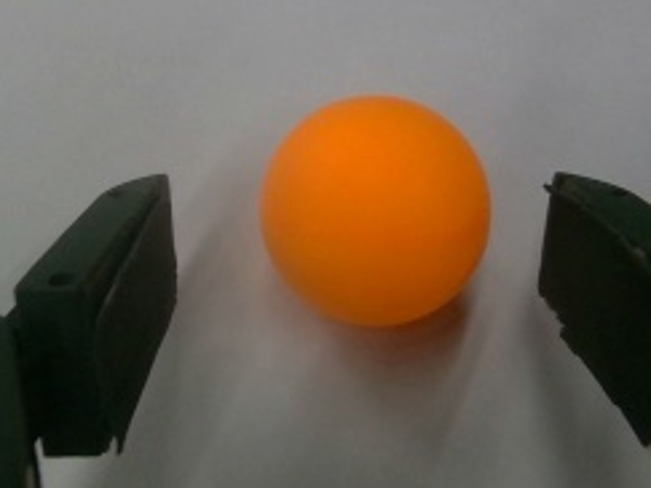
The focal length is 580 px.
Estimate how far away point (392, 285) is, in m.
0.09
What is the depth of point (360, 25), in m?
0.17
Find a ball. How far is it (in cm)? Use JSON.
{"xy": [376, 210], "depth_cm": 8.7}
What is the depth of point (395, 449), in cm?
10.1
